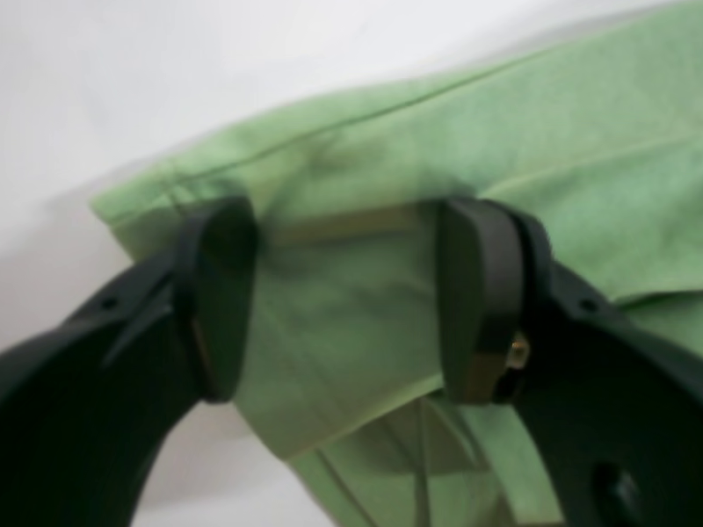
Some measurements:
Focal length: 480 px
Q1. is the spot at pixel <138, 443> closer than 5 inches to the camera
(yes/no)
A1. Yes

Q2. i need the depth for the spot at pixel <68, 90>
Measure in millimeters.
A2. Maybe 107 millimeters.

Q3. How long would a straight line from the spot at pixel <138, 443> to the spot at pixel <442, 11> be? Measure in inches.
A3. About 4.1 inches, straight-line.

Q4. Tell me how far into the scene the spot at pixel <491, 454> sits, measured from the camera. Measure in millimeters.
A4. Roughly 120 millimeters.

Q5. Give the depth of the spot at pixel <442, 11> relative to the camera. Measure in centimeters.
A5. I'd say 10.6 centimeters.

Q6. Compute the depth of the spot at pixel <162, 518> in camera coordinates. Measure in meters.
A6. I'd say 0.146 meters.

